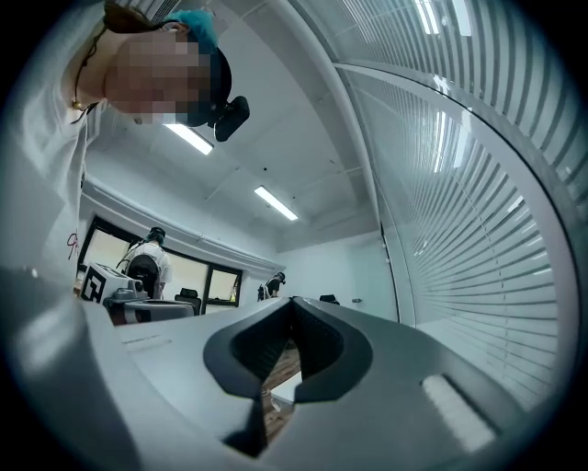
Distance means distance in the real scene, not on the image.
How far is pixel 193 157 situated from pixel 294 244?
3.48 meters

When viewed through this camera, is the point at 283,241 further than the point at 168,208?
Yes

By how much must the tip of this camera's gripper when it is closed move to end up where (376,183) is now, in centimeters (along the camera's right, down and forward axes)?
(99.6, -64.6, 141.1)

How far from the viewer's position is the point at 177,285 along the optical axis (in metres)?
2.38

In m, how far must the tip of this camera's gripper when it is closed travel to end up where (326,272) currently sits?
3.51

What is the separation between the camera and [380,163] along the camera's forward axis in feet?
3.21

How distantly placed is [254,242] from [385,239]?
3.40m

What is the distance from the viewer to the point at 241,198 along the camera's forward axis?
3.42 meters

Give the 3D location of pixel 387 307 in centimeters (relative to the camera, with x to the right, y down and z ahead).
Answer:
(184.5, 151.0, 230.4)

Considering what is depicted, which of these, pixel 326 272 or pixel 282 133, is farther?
pixel 326 272

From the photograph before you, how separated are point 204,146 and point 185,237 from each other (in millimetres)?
1727

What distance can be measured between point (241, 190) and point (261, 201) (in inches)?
23.83

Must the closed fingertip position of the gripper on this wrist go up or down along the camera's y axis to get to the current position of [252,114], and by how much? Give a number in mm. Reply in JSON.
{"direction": "up", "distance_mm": 1845}

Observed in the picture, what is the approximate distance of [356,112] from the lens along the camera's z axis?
888mm

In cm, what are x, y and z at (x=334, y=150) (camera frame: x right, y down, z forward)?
(72.2, -148.1, 227.6)

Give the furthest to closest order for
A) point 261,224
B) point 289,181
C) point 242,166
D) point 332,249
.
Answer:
point 261,224
point 332,249
point 289,181
point 242,166

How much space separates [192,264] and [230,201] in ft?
6.05

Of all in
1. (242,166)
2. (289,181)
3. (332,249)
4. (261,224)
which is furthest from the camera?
(261,224)

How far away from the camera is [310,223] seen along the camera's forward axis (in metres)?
4.24

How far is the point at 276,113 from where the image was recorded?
172.4cm

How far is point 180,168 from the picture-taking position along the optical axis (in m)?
2.40

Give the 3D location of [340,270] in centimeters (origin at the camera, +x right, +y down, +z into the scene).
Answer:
(108.9, 92.8, 320.5)

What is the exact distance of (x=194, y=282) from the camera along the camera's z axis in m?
2.71

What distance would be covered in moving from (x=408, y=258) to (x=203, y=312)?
381.8 centimetres

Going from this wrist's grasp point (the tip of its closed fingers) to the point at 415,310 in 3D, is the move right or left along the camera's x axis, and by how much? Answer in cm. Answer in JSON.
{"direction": "right", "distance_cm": 89.1}

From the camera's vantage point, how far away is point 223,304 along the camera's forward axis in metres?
3.12

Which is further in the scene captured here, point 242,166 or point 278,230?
point 278,230
